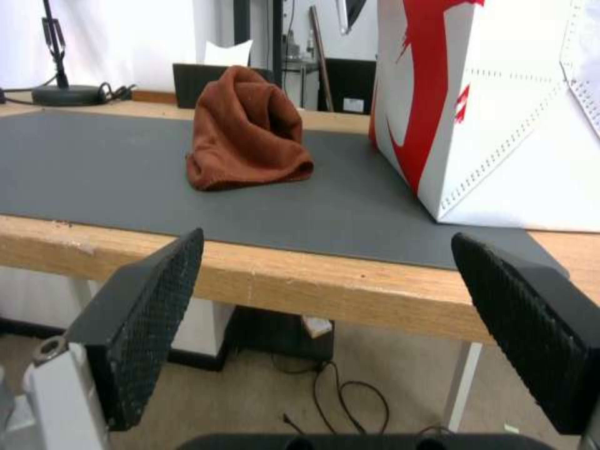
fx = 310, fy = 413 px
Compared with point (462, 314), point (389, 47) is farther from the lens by 18 centimetres.
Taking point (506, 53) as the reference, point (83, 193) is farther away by 6 centimetres.
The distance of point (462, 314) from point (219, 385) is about 109 centimetres.
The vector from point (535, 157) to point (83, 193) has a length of 42 centimetres.
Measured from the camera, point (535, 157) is 26 centimetres away.
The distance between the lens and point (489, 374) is 120 centimetres.
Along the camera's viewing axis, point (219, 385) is 112 centimetres out.
